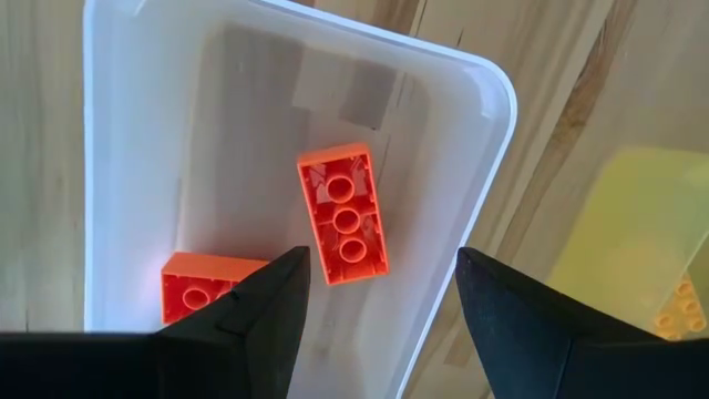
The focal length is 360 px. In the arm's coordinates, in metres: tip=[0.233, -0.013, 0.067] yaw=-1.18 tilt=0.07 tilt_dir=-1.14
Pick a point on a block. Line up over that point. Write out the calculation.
Block: at (334, 167)
Spot straight below the gripper: (370, 202)
Offset right in the picture ≈ -0.016 m
Offset up in the picture ≈ 0.015 m
Picture right, in the arm's axes = (cos(yaw), sin(yaw)) = (cos(-1.18), sin(-1.18)) = (0.381, -0.925)
Picture up, in the arm's axes = (-sin(yaw), cos(yaw)) = (0.925, 0.381)
Move = offset right × picture right + offset up × picture up = -0.016 × (0.381, -0.925) + 0.015 × (0.925, 0.381) = (0.008, 0.021) m
Target = tip + move = (0.233, -0.013) + (0.008, 0.021) = (0.241, 0.008) m
Length of the move = √(0.008² + 0.021²) = 0.022 m
Lined up to begin with (within 0.02 m)? 0.022 ≥ 0.02, so no
